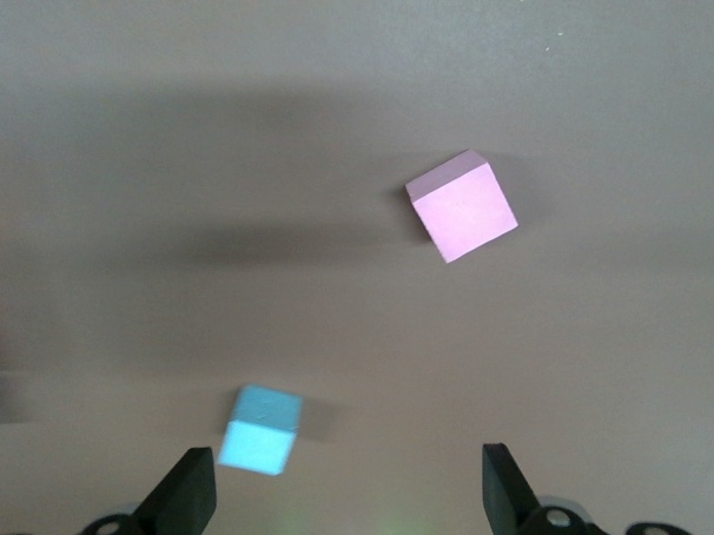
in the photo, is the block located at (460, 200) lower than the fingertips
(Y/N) N.
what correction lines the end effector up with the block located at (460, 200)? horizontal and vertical That's 74mm right and 101mm up.
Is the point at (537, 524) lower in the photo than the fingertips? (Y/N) Y.
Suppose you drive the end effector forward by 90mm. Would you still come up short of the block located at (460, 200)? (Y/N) Y
